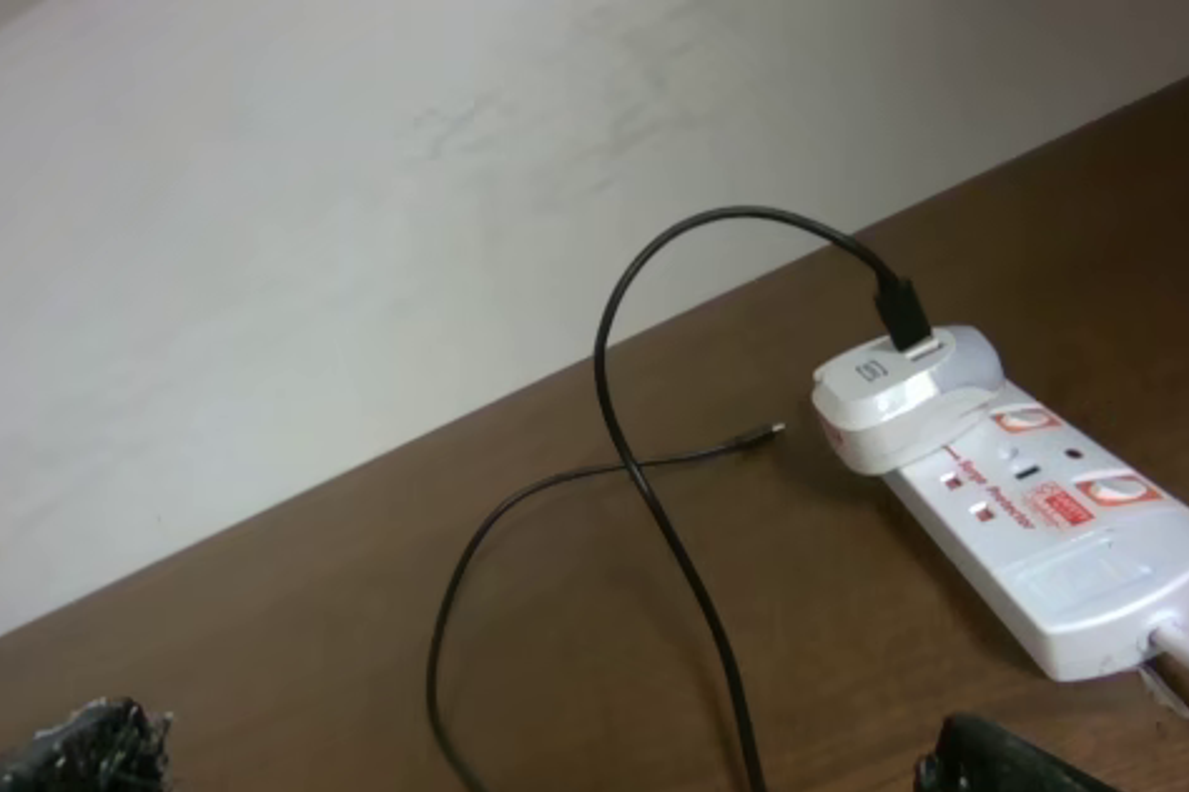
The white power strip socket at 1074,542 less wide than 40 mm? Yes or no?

No.

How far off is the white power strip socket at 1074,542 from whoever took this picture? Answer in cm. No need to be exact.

About 26 cm.

